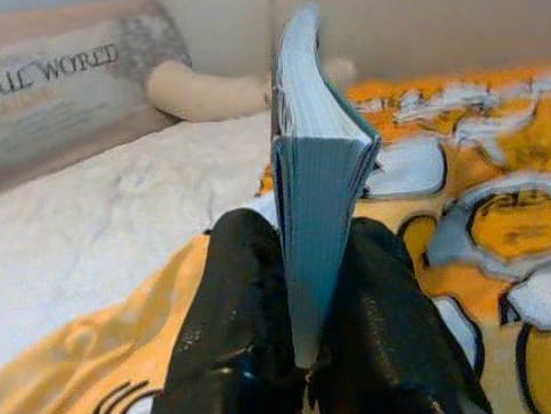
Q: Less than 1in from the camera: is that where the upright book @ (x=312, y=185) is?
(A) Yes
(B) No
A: B
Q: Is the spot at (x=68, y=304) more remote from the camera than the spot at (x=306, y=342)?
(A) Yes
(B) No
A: A
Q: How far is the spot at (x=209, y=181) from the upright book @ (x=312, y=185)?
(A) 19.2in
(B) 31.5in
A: B
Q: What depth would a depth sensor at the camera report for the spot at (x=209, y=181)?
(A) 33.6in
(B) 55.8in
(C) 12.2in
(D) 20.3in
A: A
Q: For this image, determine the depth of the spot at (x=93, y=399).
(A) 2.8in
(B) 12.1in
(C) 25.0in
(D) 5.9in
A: B
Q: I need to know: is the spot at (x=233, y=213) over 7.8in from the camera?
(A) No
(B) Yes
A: A
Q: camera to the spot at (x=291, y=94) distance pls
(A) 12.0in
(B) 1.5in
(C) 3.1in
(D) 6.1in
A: C
